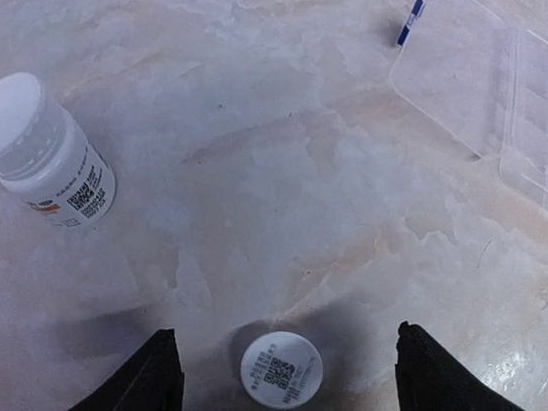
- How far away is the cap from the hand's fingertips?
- about 1.0 cm
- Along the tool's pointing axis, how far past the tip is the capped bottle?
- about 1.4 cm
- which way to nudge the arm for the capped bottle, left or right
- left
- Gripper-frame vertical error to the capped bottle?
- up 5.3 cm
